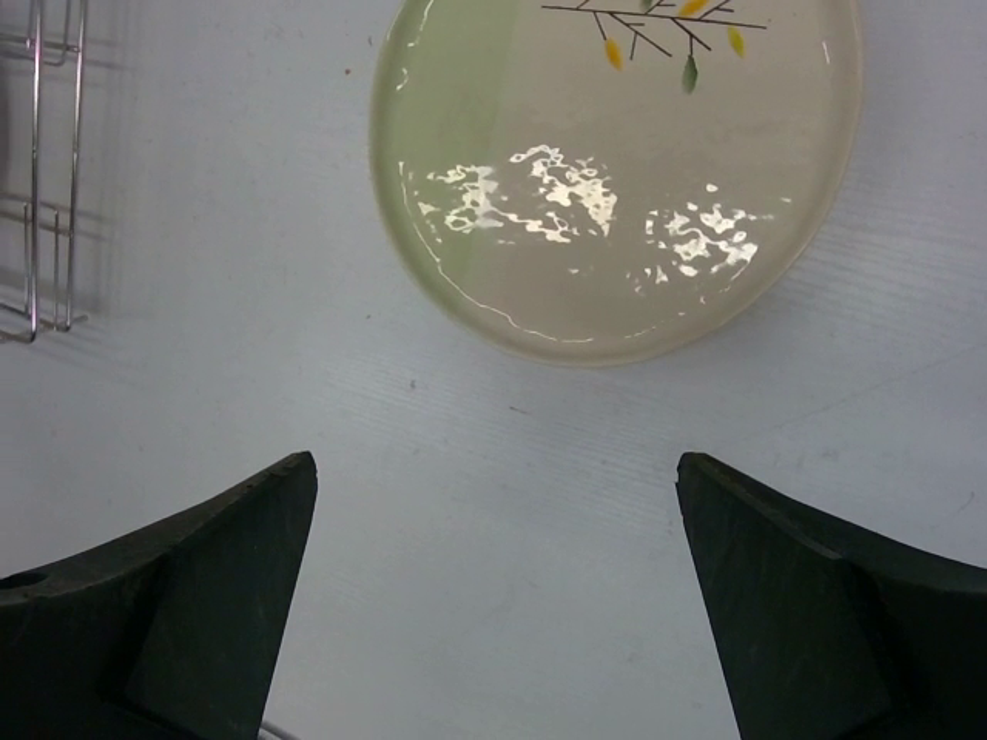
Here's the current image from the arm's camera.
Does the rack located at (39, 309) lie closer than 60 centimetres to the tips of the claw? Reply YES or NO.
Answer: YES
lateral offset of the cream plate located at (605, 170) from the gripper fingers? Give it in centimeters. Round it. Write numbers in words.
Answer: five centimetres right
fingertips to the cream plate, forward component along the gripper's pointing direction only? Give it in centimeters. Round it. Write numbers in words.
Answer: seventeen centimetres
